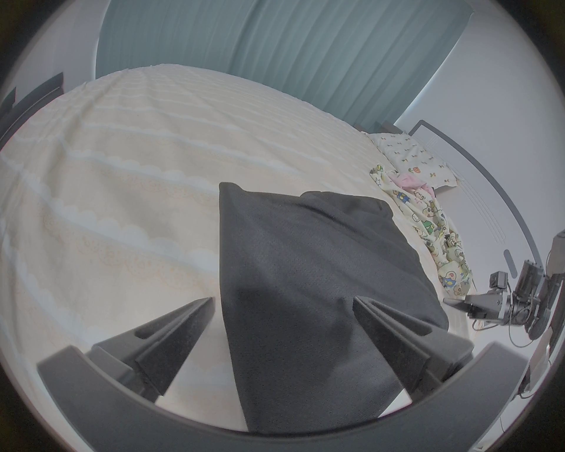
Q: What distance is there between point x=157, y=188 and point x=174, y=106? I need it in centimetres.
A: 24.3 cm.
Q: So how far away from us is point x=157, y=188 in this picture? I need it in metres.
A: 0.116 m.
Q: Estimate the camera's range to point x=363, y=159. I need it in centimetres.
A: 47.5 cm.
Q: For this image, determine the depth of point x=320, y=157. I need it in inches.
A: 11.8 in.
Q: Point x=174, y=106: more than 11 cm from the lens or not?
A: Yes.
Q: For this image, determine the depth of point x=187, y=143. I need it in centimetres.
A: 16.6 cm.
